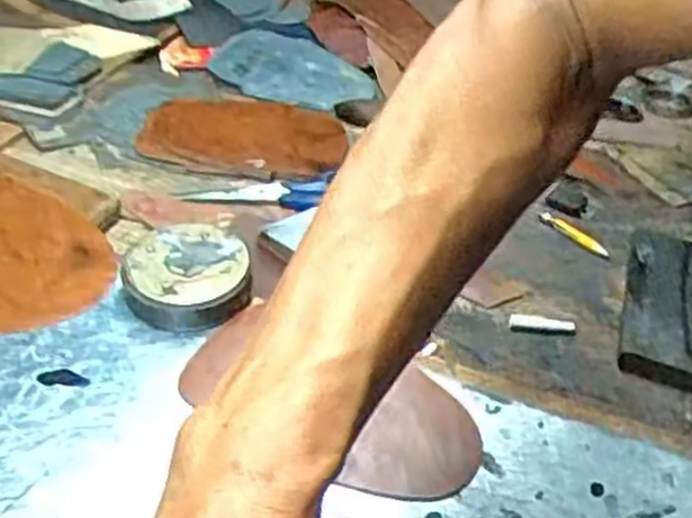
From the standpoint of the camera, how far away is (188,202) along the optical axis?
25.44 inches

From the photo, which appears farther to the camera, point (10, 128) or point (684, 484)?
point (10, 128)

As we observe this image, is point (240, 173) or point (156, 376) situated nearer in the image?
point (156, 376)

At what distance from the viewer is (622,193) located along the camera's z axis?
0.726 m

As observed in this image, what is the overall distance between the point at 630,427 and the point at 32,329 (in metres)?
0.340

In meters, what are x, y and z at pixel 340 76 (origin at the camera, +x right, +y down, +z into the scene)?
(-0.006, -0.179, 0.851)

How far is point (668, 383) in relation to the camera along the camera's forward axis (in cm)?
53.6

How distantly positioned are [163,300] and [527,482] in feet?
0.735

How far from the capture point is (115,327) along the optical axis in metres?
0.509

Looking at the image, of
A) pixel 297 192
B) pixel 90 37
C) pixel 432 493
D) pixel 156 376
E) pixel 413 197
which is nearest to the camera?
pixel 413 197

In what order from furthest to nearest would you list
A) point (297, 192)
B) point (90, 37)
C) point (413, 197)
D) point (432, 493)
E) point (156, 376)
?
1. point (90, 37)
2. point (297, 192)
3. point (156, 376)
4. point (432, 493)
5. point (413, 197)

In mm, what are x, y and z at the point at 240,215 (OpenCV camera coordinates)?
(-77, -32, 634)

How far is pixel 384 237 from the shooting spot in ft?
1.009

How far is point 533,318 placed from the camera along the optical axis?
0.568 m

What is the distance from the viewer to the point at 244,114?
745 millimetres

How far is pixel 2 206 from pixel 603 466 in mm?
411

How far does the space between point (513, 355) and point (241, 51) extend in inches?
18.34

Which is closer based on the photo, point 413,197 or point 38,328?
point 413,197

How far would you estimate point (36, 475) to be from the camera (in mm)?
426

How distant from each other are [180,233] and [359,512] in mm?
215

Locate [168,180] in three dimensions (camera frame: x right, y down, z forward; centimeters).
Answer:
(-13.9, -6.2, 67.4)

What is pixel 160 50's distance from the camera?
84.6cm

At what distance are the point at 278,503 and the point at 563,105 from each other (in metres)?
0.183
